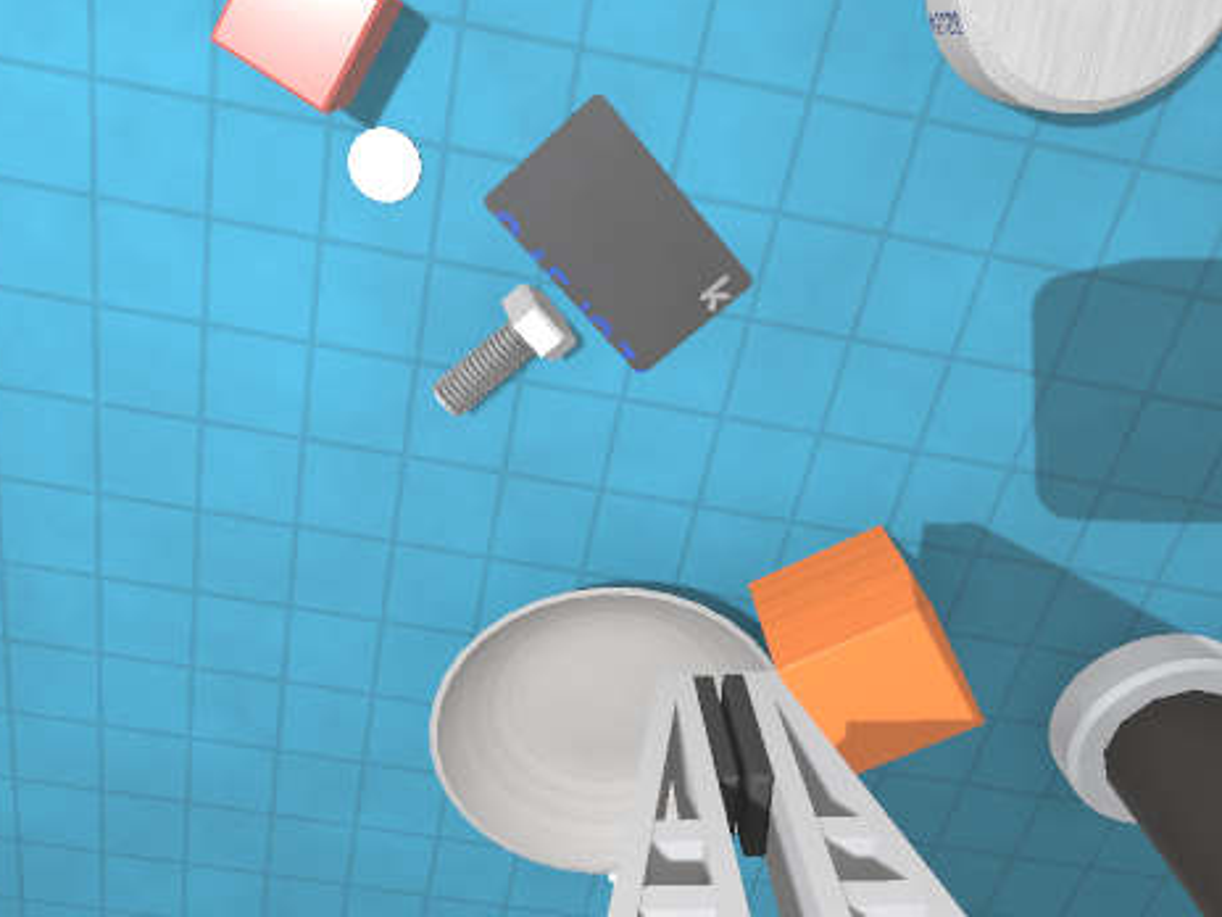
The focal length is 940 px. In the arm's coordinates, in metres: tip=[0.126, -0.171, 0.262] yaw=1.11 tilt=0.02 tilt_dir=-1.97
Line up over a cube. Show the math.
Cube: at (309, 30)
Where the gripper would land: (613, 238)
Gap right in the image ≈ -0.089 m
Gap up in the image ≈ 0.067 m
Image right, in the arm's axes = (cos(yaw), sin(yaw)) = (cos(1.11), sin(1.11)) = (0.445, 0.896)
Image up, in the arm's axes = (-sin(yaw), cos(yaw)) = (-0.896, 0.445)
Move = gap right · image right + gap up · image up = -0.089 · (0.445, 0.896) + 0.067 · (-0.896, 0.445) = (-0.100, -0.050) m
New position = tip + move = (0.126, -0.171) + (-0.100, -0.050) = (0.026, -0.221) m
Length of the move = √((-0.100)² + (-0.050)²) = 0.112 m
Lined up before the move (within 0.02 m)? 0.112 ≥ 0.02, so no
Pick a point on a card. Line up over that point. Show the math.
Card: at (617, 235)
Where the gripper would land: (613, 238)
Gap right in the image ≈ 0.002 m
Gap up in the image ≈ 0.001 m
Image right, in the arm's axes = (cos(yaw), sin(yaw)) = (cos(1.11), sin(1.11)) = (0.445, 0.896)
Image up, in the arm's axes = (-sin(yaw), cos(yaw)) = (-0.896, 0.445)
Move = gap right · image right + gap up · image up = 0.002 · (0.445, 0.896) + 0.001 · (-0.896, 0.445) = (0.000, 0.002) m
New position = tip + move = (0.126, -0.171) + (0.000, 0.002) = (0.126, -0.169) m
Length of the move = √(0.000² + 0.002²) = 0.002 m
Lined up before the move (within 0.02 m)? 0.002 < 0.02, so yes
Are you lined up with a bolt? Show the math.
Bolt: at (506, 349)
Where the gripper would land: (613, 238)
Gap right in the image ≈ -0.037 m
Gap up in the image ≈ -0.035 m
Image right, in the arm's axes = (cos(yaw), sin(yaw)) = (cos(1.11), sin(1.11)) = (0.445, 0.896)
Image up, in the arm's axes = (-sin(yaw), cos(yaw)) = (-0.896, 0.445)
Move = gap right · image right + gap up · image up = -0.037 · (0.445, 0.896) + (-0.035) · (-0.896, 0.445) = (0.015, -0.049) m
New position = tip + move = (0.126, -0.171) + (0.015, -0.049) = (0.141, -0.220) m
Length of the move = √(0.015² + (-0.049)²) = 0.051 m
Lined up (within 0.02 m)? 0.051 ≥ 0.02, so no
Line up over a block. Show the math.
Block: at (865, 652)
Where the gripper would land: (613, 238)
Gap right in the image ≈ 0.089 m
Gap up in the image ≈ -0.134 m
Image right, in the arm's axes = (cos(yaw), sin(yaw)) = (cos(1.11), sin(1.11)) = (0.445, 0.896)
Image up, in the arm's axes = (-sin(yaw), cos(yaw)) = (-0.896, 0.445)
Move = gap right · image right + gap up · image up = 0.089 · (0.445, 0.896) + (-0.134) · (-0.896, 0.445) = (0.160, 0.020) m
New position = tip + move = (0.126, -0.171) + (0.160, 0.020) = (0.286, -0.151) m
Length of the move = √(0.160² + 0.020²) = 0.161 m
Lined up before the move (within 0.02 m)? 0.161 ≥ 0.02, so no
